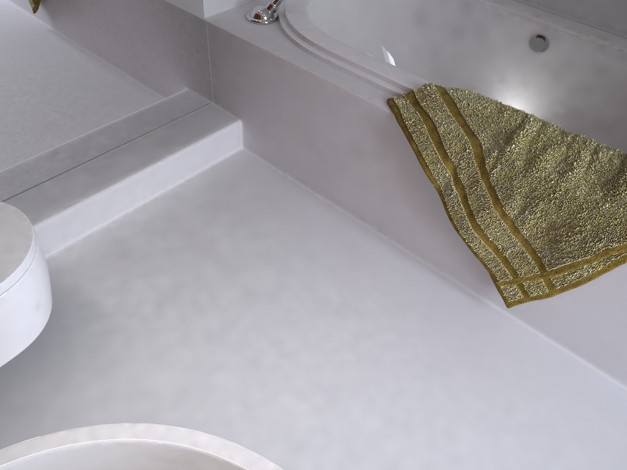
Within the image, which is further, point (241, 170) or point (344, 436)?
point (241, 170)

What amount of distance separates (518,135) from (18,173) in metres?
1.43

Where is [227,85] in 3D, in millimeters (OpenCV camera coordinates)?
(-316, -547, 1988)

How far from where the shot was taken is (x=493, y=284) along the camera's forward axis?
5.23ft

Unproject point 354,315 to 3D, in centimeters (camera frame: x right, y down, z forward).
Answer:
(12, 23, 158)

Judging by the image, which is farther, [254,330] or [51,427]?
[254,330]

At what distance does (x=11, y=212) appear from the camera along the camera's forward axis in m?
1.18

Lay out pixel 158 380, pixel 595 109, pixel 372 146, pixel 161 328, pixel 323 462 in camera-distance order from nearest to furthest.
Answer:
1. pixel 323 462
2. pixel 158 380
3. pixel 161 328
4. pixel 372 146
5. pixel 595 109

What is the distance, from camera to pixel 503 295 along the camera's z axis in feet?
5.03

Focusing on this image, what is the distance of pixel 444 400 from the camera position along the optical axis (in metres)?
1.40

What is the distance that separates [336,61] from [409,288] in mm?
737

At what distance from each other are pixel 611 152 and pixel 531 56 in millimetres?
854

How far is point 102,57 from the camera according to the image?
65.1 inches

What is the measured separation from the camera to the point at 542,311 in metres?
1.52

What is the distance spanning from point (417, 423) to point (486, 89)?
1.44 meters

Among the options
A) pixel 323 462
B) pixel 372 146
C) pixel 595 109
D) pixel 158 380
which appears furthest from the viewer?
pixel 595 109

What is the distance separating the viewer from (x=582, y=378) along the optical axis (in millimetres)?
1471

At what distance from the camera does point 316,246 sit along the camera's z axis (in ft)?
5.81

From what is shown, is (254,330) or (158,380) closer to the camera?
(158,380)

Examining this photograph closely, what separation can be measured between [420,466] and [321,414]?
262mm

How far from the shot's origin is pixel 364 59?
167 cm

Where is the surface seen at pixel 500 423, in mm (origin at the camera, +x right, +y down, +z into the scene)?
(470, 474, 1366)

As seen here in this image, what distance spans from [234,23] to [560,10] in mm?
1241
